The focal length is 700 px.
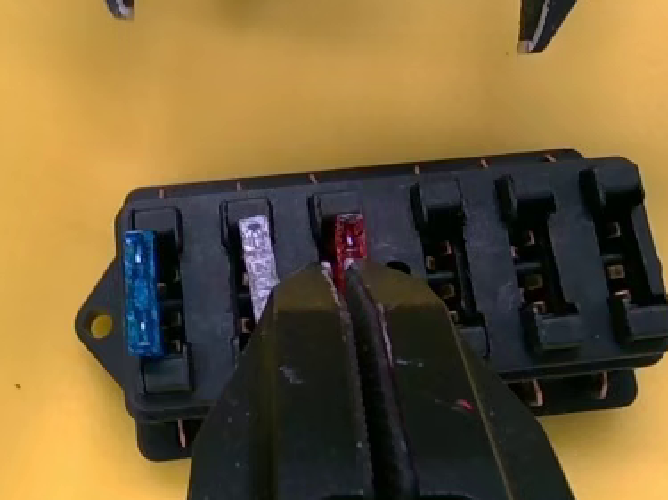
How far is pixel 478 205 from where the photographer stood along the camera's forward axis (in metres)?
0.12

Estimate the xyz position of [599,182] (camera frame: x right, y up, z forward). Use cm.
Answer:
(4.4, 1.2, 12.1)

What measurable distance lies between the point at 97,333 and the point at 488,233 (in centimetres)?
7.4

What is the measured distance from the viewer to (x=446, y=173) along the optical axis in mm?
124

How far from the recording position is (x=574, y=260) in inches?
4.73

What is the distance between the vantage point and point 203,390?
0.11m

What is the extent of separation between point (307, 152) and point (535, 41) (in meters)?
0.05

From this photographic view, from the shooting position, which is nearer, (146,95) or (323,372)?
(323,372)

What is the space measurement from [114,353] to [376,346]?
6.9 centimetres

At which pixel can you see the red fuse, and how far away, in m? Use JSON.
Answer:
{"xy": [348, 239], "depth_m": 0.116}

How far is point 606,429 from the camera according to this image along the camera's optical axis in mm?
142

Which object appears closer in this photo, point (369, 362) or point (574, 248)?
point (369, 362)

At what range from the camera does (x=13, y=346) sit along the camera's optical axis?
129mm

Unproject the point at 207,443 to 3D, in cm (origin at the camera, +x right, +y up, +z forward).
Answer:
(-1.2, -1.8, 6.5)

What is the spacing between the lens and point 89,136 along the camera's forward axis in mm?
141

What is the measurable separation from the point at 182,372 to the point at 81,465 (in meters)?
0.04

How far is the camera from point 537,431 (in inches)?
2.72

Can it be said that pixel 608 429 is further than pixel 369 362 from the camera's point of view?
Yes
